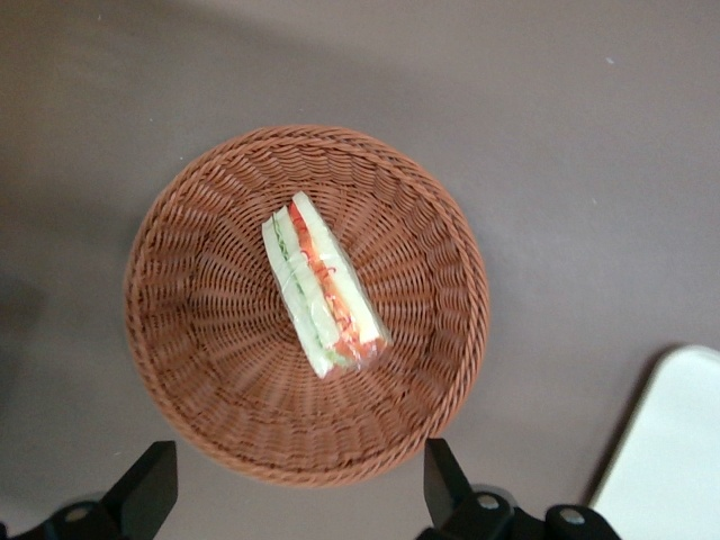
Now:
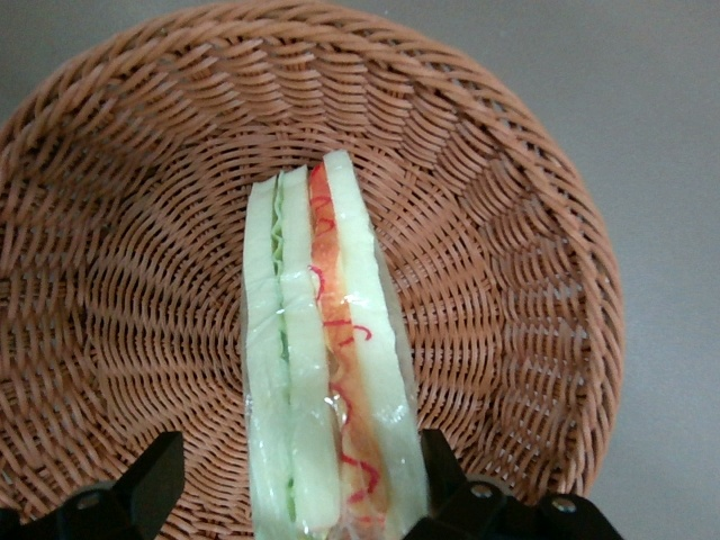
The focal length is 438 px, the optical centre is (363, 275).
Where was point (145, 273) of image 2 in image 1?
[220, 293]
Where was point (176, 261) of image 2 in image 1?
[234, 280]
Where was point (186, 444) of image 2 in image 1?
[271, 383]
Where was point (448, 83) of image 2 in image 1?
[338, 144]
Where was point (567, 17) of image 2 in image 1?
[399, 77]
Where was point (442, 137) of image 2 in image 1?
[349, 167]
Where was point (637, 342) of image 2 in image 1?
[509, 240]
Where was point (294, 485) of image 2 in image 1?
[319, 336]
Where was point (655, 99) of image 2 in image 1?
[464, 102]
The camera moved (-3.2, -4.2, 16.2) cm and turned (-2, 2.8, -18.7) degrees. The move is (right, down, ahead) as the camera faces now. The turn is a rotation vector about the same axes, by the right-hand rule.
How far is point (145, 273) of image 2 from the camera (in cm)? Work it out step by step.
In image 1: (220, 293)
Lens distortion: small
Corrected for the turn = (220, 293) rotated by (2, -2.8, 18.7) degrees = (200, 227)
Parallax in x = 200 − 145 = 55 px
Pixels from centre = 200 − 363 = -163 px
Depth = (focal length × move right − pixels from centre × move ahead) / parallax = (438 × (-3.2) − (-163) × 16.2) / 55 = (-1401.6 − (-2640.6)) / 55 = 1239 / 55 = 22.5 cm
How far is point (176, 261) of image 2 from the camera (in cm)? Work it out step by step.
In image 1: (234, 280)
Lens distortion: small
Corrected for the turn = (234, 280) rotated by (2, -2.8, 18.7) degrees = (218, 219)
Parallax in x = 218 − 176 = 42 px
Pixels from centre = 218 − 363 = -145 px
Depth = (focal length × move right − pixels from centre × move ahead) / parallax = (438 × (-3.2) − (-145) × 16.2) / 42 = (-1401.6 − (-2349)) / 42 = 947.4 / 42 = 22.6 cm
